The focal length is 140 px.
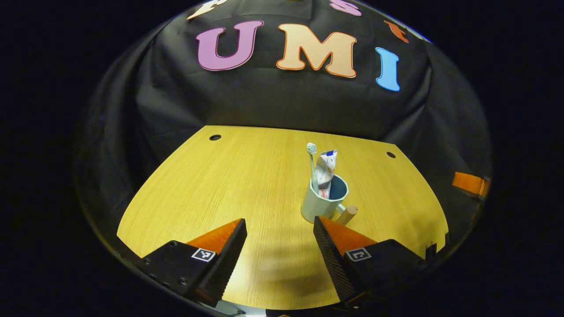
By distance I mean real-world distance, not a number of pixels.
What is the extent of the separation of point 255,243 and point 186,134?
2.264 feet

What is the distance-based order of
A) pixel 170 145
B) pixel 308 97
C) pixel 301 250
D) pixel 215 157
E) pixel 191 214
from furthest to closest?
pixel 170 145 → pixel 308 97 → pixel 215 157 → pixel 191 214 → pixel 301 250

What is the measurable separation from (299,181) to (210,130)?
53.5 cm

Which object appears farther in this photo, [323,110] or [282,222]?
[323,110]

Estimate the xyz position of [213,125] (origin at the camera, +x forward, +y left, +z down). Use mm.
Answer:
(669, 368, -221)

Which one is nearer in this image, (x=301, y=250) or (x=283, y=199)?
(x=301, y=250)

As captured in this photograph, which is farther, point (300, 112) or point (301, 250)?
point (300, 112)

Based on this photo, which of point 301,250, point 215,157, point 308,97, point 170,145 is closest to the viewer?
point 301,250

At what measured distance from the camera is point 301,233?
0.842 ft

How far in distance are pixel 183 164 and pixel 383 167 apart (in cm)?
74.8

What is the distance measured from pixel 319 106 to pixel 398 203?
533mm

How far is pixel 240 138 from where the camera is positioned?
0.57m

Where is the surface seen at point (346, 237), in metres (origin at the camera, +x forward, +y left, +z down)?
(0.094, -0.055, 0.074)

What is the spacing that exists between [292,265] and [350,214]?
15.4 centimetres

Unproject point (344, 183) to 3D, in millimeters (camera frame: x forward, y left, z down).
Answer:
(246, -119, 47)

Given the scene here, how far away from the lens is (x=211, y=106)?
22.15 inches

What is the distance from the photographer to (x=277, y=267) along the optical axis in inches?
7.51

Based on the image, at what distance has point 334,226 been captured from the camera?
0.392 feet

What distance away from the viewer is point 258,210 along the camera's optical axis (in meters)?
0.30

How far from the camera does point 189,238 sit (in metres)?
0.21

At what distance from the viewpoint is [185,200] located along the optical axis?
0.974 ft

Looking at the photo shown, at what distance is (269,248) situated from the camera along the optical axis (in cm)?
22.3

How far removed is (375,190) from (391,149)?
42.6 centimetres
